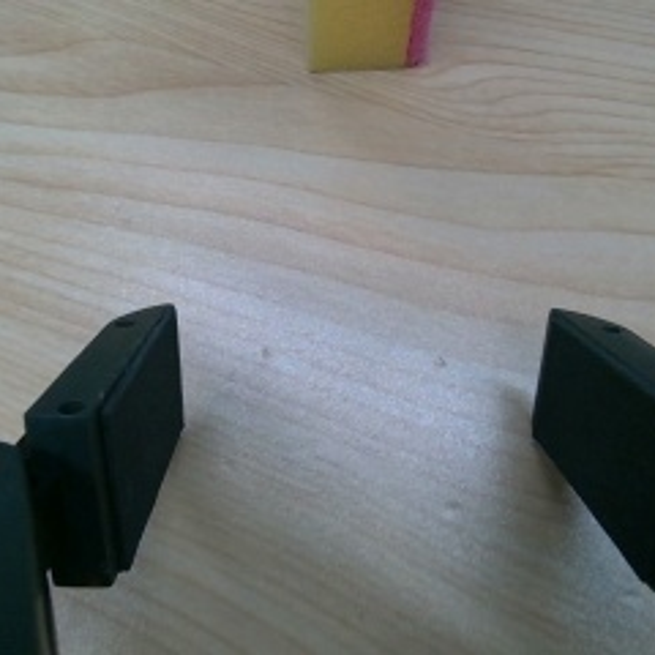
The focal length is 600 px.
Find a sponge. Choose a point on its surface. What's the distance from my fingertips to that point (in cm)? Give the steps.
Where the fingertips would meet: at (356, 361), depth ≈ 11.2 cm
Sponge: at (369, 34), depth ≈ 14.6 cm
Forward = object depth − fingertip depth = 14.6 − 11.2 = 3.4 cm
Right of the fingertips ≈ 0.6 cm
Down from the fingertips ≈ -7.9 cm
Straight-line distance = √(forward² + right² + down²) = √(3.4² + 0.6² + (-7.9)²) = 8.6 cm
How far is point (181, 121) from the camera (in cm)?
14.8
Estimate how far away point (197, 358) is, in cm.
11.7
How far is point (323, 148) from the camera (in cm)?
14.2
